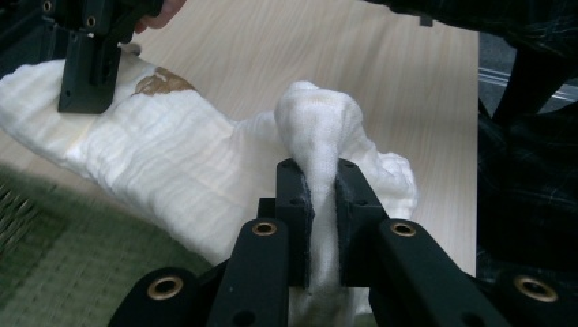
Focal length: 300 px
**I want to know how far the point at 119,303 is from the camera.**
273mm.

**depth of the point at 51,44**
147mm.

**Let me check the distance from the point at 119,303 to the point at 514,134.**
548mm.

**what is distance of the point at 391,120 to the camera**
383mm.

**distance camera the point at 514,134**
437mm.

